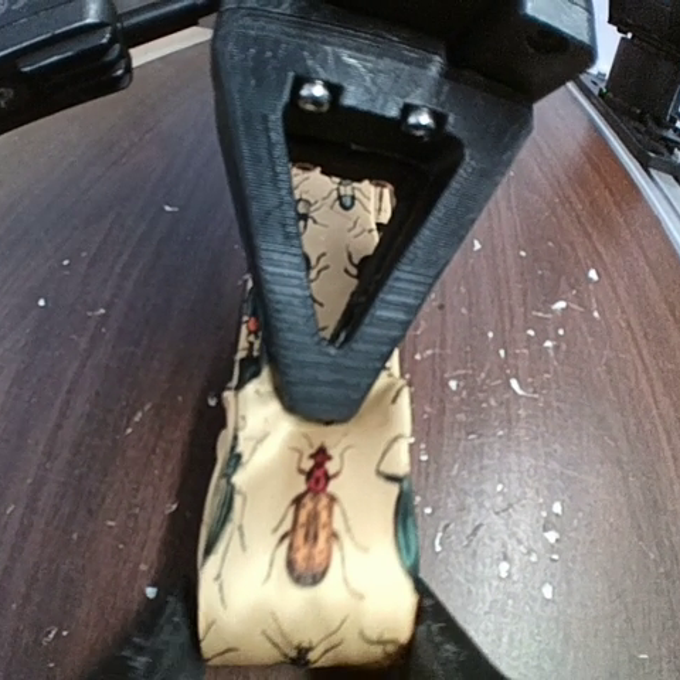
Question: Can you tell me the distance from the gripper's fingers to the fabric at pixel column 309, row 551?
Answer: about 2.5 centimetres

